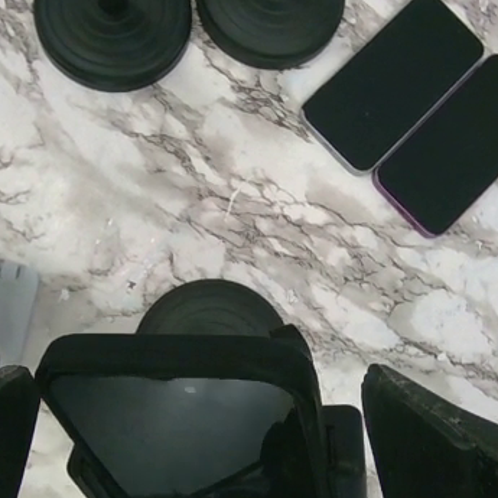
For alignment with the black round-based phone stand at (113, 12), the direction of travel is left.
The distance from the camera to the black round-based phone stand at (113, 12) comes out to 0.389 m.
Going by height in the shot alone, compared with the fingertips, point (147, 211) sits higher.
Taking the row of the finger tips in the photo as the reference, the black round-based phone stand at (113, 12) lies above it.
